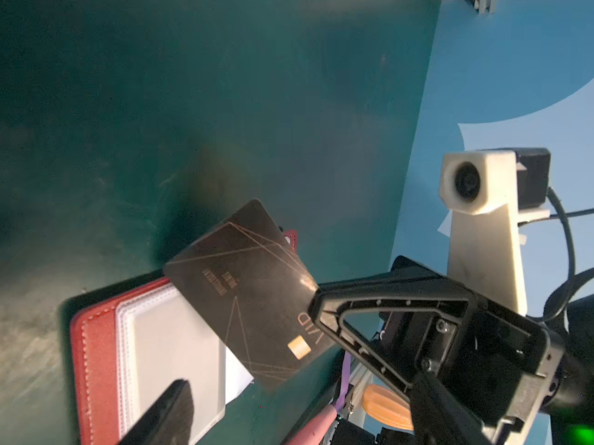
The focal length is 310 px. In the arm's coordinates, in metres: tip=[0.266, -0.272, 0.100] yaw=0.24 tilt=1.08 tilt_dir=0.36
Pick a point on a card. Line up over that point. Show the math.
Card: pixel (242, 277)
Spot straight below the gripper: (131, 290)
Error right in the picture: about 0.032 m
Error up in the picture: about -0.002 m
Picture right, in the arm's axes = (cos(yaw), sin(yaw)) = (cos(0.24), sin(0.24)) = (0.971, 0.238)
Picture up, in the arm's axes = (-sin(yaw), cos(yaw)) = (-0.238, 0.971)
Move = error right * picture right + error up * picture up = 0.032 * (0.971, 0.238) + (-0.002) * (-0.238, 0.971) = (0.032, 0.006) m
Target = tip + move = (0.266, -0.272) + (0.032, 0.006) = (0.298, -0.266) m
Length of the move = sqrt(0.032^2 + 0.006^2) = 0.033 m
Lined up before moving (within 0.02 m)? 0.033 >= 0.02, so no
